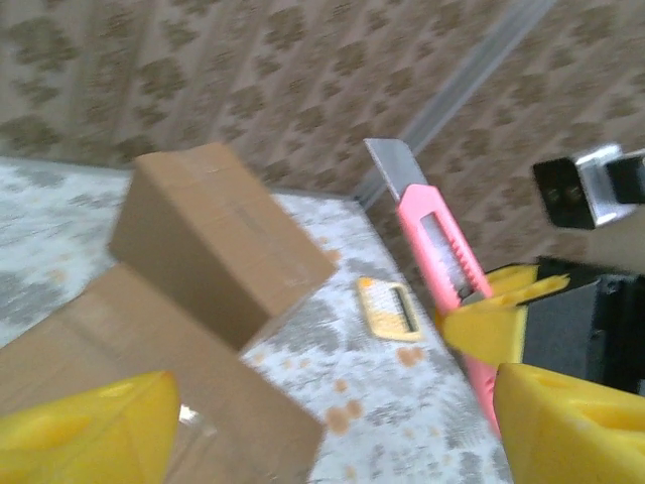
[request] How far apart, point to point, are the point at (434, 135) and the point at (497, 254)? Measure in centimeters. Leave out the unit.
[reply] 30.7
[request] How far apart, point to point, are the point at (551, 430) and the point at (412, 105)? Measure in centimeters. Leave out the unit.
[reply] 86.4
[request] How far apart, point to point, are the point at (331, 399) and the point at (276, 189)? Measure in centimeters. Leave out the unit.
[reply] 44.9
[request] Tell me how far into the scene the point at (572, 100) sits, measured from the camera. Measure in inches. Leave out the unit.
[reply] 27.5
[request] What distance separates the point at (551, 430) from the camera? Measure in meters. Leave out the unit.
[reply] 0.070
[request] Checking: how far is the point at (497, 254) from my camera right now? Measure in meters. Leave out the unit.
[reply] 0.797
